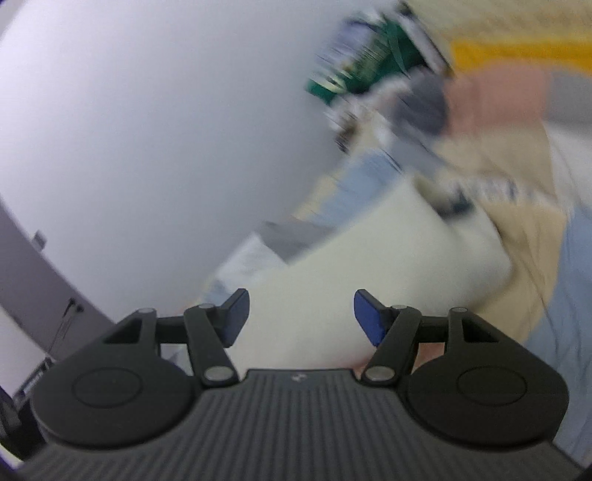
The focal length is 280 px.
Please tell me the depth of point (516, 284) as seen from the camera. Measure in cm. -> ~20.4 centimetres
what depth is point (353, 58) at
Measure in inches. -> ~33.4 inches
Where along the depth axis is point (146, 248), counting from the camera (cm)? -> ~116.3 centimetres
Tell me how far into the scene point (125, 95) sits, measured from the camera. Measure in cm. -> ~88.0 centimetres
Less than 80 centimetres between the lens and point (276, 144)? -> no
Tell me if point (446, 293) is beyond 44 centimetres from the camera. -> no
